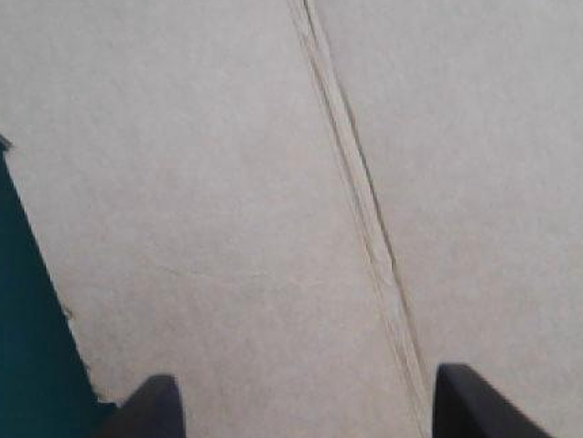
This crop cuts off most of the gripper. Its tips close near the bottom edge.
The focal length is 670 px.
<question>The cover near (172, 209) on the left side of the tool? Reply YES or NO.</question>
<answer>YES</answer>
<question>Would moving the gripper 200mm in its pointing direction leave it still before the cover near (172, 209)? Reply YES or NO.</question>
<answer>NO</answer>
